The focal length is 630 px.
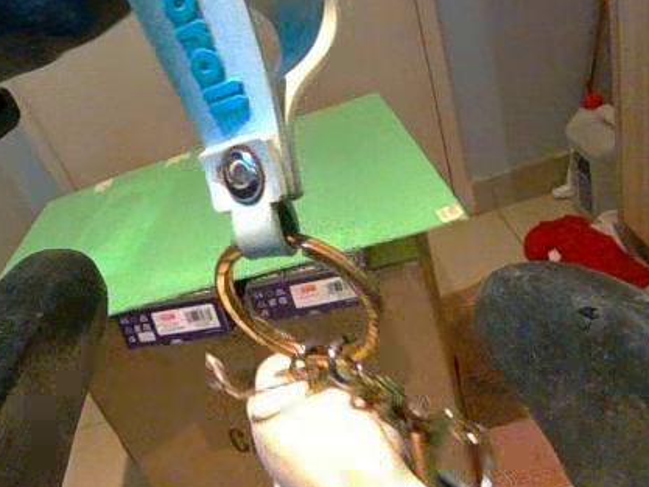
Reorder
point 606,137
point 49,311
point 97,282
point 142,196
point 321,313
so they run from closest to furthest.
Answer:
point 49,311, point 97,282, point 321,313, point 142,196, point 606,137

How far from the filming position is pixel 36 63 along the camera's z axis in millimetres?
102

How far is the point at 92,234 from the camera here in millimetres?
902

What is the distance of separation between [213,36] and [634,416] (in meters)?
0.07

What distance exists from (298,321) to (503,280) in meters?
0.64

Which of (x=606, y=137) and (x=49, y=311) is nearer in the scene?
(x=49, y=311)

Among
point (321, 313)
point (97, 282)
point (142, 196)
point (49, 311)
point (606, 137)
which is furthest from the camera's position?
point (606, 137)

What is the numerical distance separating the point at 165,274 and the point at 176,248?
0.180 feet

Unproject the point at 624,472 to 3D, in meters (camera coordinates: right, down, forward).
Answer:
(0.035, 0.027, 0.078)

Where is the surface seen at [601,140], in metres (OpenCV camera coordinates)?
(0.516, -0.194, 1.243)

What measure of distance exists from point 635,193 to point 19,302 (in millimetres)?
1229

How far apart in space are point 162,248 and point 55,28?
0.72 meters

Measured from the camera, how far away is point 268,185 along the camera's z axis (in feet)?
0.30

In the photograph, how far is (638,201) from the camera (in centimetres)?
115.2

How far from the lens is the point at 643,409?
0.07 m

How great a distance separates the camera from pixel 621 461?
0.08m

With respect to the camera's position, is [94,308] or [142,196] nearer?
[94,308]

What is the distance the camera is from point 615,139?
1165 millimetres

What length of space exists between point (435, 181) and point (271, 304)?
0.24 meters

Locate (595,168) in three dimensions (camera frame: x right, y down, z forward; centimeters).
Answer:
(51.3, -14.3, 126.5)

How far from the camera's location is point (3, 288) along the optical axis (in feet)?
0.25

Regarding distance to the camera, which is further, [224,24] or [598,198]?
[598,198]

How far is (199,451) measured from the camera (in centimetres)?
92.6
